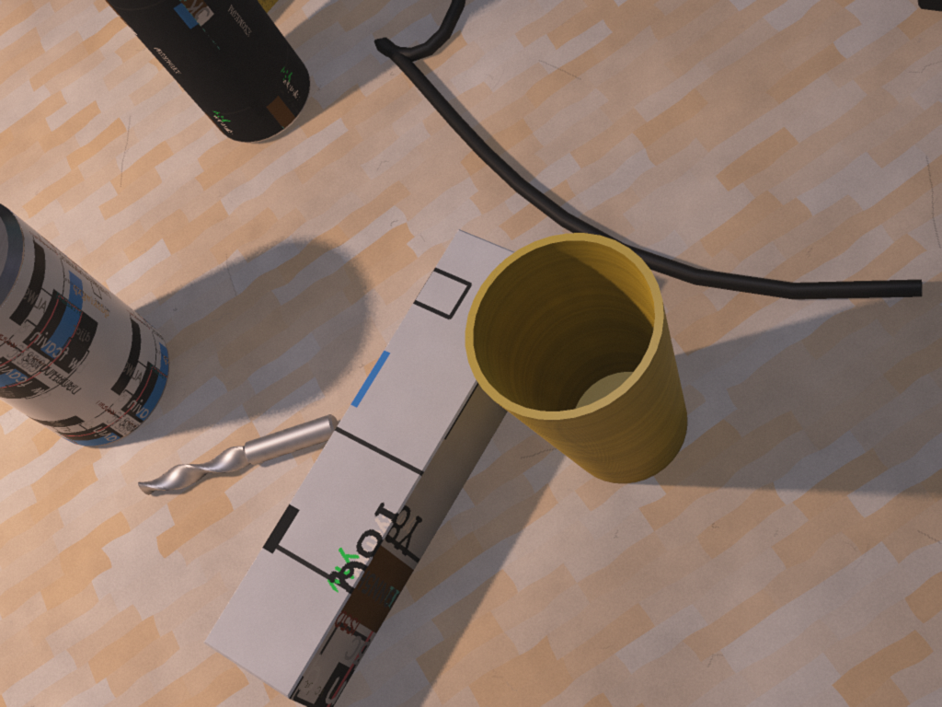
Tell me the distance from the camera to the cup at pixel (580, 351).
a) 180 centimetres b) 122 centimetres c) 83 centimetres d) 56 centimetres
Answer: d
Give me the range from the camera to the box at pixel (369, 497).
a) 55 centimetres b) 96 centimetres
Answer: a
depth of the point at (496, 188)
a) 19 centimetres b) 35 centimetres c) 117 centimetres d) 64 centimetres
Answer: d
